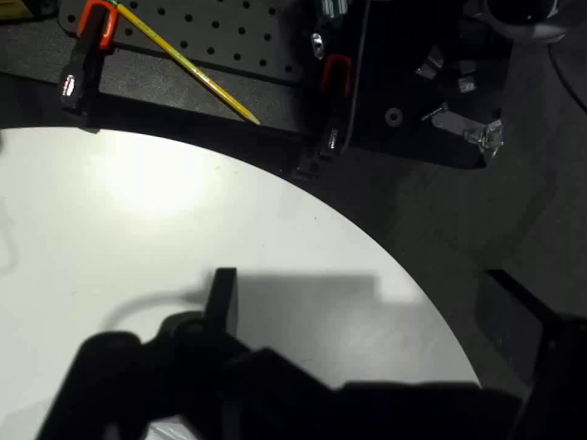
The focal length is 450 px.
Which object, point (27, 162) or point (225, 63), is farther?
point (27, 162)

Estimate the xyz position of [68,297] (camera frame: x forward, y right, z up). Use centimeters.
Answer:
(44.5, -22.9, -7.9)

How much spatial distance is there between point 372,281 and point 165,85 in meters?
0.299

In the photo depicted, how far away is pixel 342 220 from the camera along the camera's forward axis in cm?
50.0

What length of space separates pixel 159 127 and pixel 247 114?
0.116 meters

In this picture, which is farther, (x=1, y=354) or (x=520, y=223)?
(x=520, y=223)

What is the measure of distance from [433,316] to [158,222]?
0.326m

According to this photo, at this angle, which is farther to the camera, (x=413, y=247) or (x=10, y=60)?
(x=413, y=247)

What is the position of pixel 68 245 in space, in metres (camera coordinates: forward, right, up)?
(0.445, -0.228, -0.026)

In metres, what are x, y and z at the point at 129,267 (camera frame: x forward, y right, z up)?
(0.457, -0.169, -0.050)

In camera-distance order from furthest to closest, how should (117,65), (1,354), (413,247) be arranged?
(413,247), (1,354), (117,65)

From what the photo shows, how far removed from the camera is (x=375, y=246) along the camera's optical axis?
1.662 feet

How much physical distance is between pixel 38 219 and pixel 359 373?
1.241 feet

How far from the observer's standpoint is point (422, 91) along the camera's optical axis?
1.378 feet

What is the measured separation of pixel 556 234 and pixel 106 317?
123.2 cm

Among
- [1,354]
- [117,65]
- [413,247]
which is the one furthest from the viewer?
[413,247]

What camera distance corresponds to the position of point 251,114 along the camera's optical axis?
406mm

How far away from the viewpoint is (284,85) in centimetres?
41.9

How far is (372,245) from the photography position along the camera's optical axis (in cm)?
50.6

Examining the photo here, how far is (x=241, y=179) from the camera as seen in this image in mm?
478

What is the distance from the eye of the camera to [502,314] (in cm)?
14.6

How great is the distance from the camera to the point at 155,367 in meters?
0.108

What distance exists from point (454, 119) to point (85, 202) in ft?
1.203
